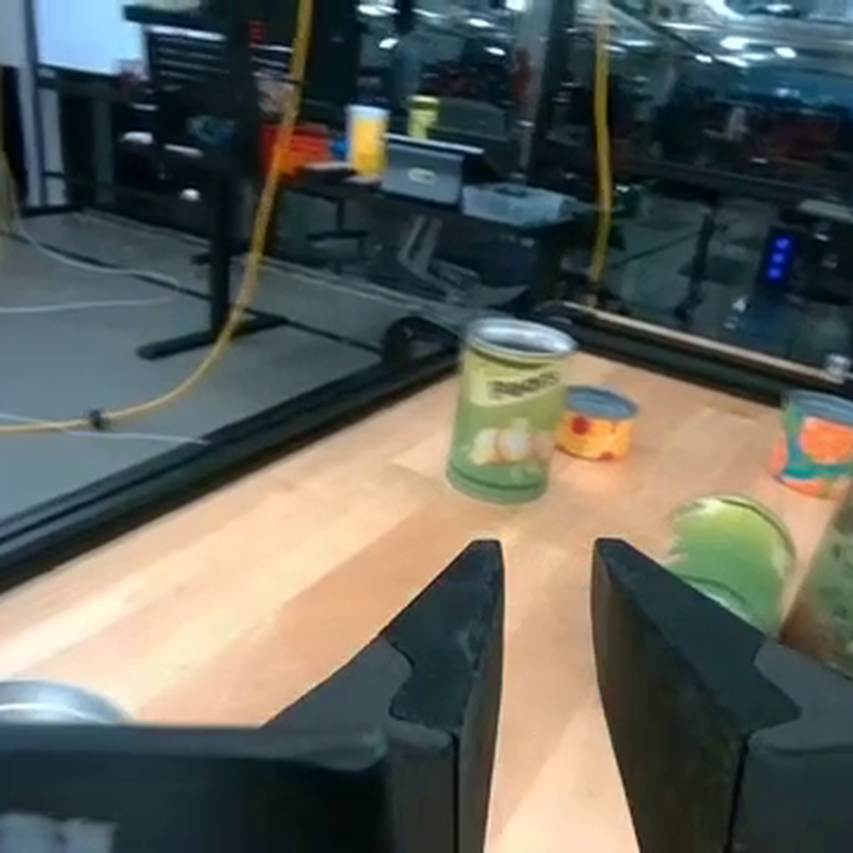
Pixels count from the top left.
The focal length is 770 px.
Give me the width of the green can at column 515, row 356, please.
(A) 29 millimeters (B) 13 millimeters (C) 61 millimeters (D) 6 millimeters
C
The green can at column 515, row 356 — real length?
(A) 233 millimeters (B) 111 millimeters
B
